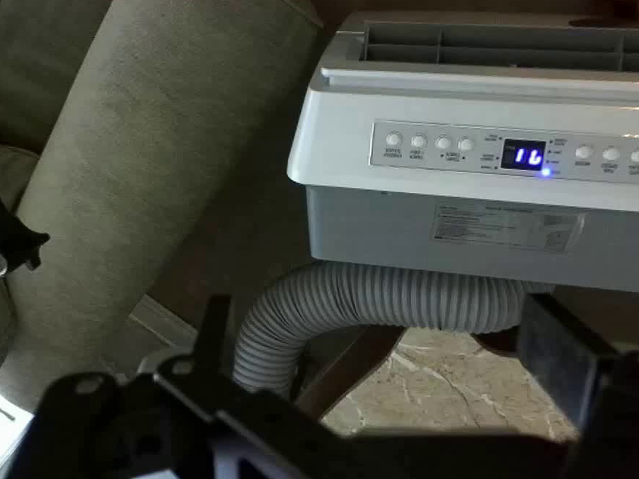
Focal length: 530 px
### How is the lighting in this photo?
Dim, with dark shadows

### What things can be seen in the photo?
White appliance with control panel, ribbed hose, green-grey upholstered furniture, marble-look surface, black gripper

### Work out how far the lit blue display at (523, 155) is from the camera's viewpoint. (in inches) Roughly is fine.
22 inches

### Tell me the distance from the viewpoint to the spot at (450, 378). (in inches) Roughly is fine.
41 inches

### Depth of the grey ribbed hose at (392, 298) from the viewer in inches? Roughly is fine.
36 inches

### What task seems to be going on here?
The gripper may be about to press a button on the appliance's control panel, though it isn't touching anything yet.

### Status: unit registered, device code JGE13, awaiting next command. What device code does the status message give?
JGE13

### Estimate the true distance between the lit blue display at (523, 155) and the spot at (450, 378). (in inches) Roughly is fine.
23 inches

